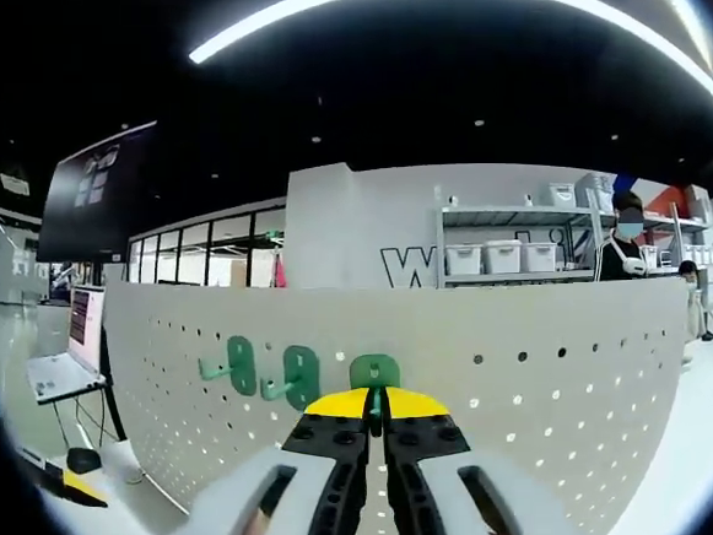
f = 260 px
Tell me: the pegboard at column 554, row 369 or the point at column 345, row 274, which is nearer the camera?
The pegboard at column 554, row 369 is closer to the camera.

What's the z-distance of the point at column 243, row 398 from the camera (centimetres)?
Approximately 16.4cm.

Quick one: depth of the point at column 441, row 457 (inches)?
The depth is 2.2in.

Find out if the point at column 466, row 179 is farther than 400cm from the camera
No.

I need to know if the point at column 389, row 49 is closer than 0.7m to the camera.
No.

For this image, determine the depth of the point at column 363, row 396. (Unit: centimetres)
It's about 9.9cm away.

